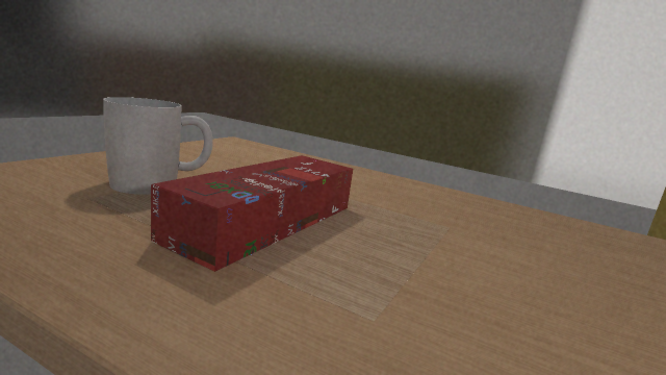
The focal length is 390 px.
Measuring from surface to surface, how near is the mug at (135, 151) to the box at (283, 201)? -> 81 mm
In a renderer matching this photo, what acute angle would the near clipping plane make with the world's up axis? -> 16 degrees
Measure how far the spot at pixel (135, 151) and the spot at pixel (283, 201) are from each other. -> 166 mm
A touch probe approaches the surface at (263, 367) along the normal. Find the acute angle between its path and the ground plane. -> 90 degrees
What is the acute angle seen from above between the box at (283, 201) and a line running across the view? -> 60 degrees
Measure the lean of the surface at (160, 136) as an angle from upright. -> 1 degree
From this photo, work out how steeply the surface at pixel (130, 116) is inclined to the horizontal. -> 90 degrees
